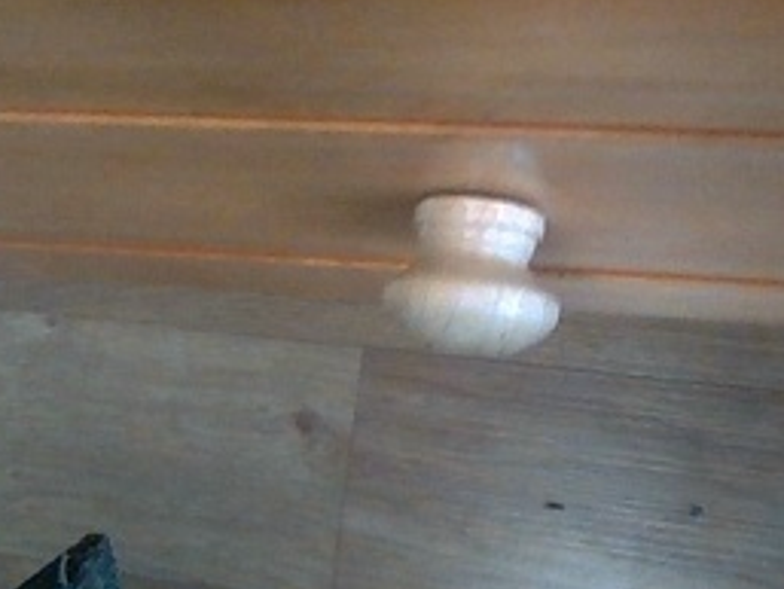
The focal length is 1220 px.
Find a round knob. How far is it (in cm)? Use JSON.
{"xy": [471, 297], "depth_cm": 16.4}
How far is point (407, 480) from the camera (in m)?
0.512
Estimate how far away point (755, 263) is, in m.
0.189
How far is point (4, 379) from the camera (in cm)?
55.9
